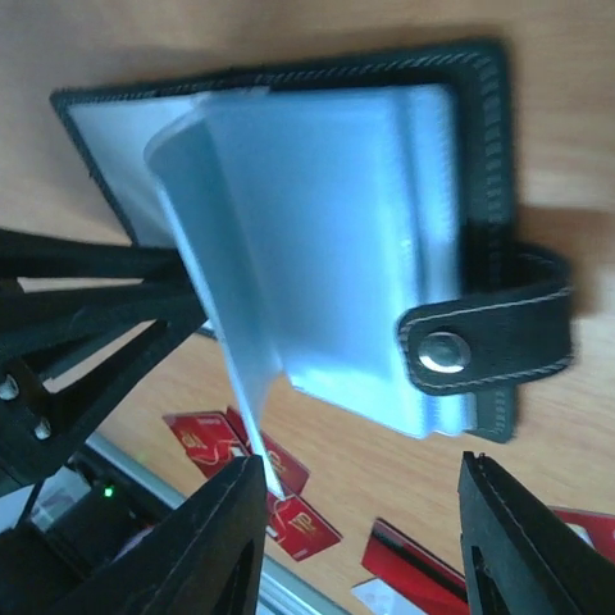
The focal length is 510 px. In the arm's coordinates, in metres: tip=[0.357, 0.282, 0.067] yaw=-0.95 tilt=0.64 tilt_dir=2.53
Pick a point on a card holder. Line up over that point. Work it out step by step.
Card holder: pixel (332, 197)
Spot straight below the gripper: (431, 395)
Offset right in the picture ≈ -0.037 m
Offset up in the picture ≈ 0.033 m
Picture right, in the arm's axes = (cos(yaw), sin(yaw)) = (cos(-0.95), sin(-0.95)) = (0.582, -0.813)
Picture up, in the arm's axes = (-sin(yaw), cos(yaw)) = (0.813, 0.582)
Move = offset right · picture right + offset up · picture up = -0.037 · (0.582, -0.813) + 0.033 · (0.813, 0.582) = (0.005, 0.049) m
Target = tip + move = (0.357, 0.282) + (0.005, 0.049) = (0.362, 0.331) m
Length of the move = √(0.005² + 0.049²) = 0.049 m
Lined up before moving (within 0.02 m)? 0.049 ≥ 0.02, so no
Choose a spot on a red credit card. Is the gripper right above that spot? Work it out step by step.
Red credit card: pixel (299, 528)
Spot straight below the gripper: (431, 395)
Offset right in the picture ≈ -0.085 m
Offset up in the picture ≈ -0.193 m
Picture right, in the arm's axes = (cos(yaw), sin(yaw)) = (cos(-0.95), sin(-0.95)) = (0.582, -0.813)
Picture up, in the arm's axes = (-sin(yaw), cos(yaw)) = (0.813, 0.582)
Move = offset right · picture right + offset up · picture up = -0.085 · (0.582, -0.813) + (-0.193) · (0.813, 0.582) = (-0.206, -0.043) m
Target = tip + move = (0.357, 0.282) + (-0.206, -0.043) = (0.151, 0.239) m
Length of the move = √((-0.206)² + (-0.043)²) = 0.210 m
Lined up (within 0.02 m)? 0.210 ≥ 0.02, so no
